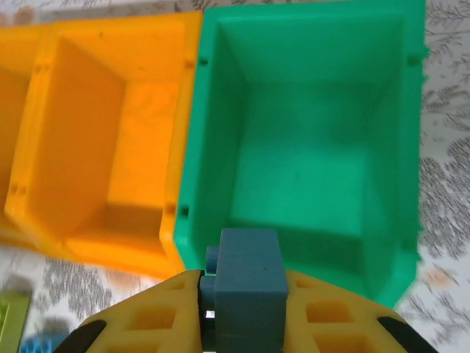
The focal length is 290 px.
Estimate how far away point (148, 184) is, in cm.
25.5
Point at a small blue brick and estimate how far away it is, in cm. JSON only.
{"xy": [250, 287], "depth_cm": 6.9}
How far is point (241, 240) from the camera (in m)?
0.09
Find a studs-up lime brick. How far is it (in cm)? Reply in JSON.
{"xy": [13, 303], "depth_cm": 26.9}
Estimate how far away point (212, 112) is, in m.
0.17
